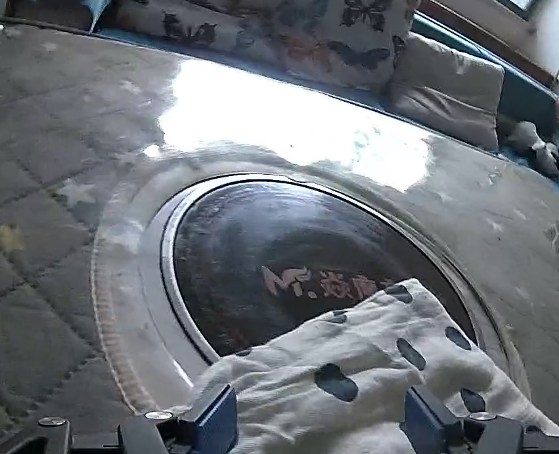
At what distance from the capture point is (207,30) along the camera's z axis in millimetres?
1554

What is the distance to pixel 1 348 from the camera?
7.38 inches

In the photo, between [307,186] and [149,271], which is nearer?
[149,271]

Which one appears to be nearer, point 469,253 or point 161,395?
point 161,395

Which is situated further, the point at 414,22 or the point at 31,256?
the point at 414,22

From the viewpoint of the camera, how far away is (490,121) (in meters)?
2.07

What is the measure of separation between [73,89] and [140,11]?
125.1 centimetres

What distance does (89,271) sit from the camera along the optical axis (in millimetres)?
244

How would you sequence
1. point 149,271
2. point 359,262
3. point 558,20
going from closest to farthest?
1. point 149,271
2. point 359,262
3. point 558,20

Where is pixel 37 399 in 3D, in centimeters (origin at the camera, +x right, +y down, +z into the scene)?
(-10.3, 6.9, 17.8)

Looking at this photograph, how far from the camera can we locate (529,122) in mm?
2314

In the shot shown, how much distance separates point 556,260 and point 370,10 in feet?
5.12

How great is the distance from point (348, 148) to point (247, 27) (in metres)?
1.32

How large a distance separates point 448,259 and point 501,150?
6.515 ft

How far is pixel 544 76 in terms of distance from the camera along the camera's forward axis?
2.58 metres

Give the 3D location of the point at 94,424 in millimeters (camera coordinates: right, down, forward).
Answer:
(-78, 79, 180)

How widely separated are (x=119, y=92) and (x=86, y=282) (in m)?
0.23

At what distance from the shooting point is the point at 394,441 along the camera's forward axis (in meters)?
0.19

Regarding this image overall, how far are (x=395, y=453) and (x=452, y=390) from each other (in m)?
0.08

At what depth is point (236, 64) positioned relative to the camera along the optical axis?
5.027 ft

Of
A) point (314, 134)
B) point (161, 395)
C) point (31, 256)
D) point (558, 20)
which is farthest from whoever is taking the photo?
point (558, 20)

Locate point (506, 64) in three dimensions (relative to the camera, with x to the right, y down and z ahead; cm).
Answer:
(116.7, -88.6, 228.8)

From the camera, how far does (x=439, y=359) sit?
0.26 m
